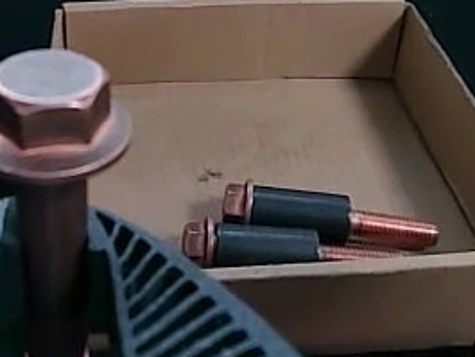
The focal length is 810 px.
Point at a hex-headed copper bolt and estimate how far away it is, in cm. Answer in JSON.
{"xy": [255, 205], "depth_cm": 31.5}
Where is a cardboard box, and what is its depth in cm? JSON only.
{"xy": [239, 85], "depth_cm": 40.5}
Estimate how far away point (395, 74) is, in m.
0.390
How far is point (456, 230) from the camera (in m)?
0.303
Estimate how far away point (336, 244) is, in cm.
30.3
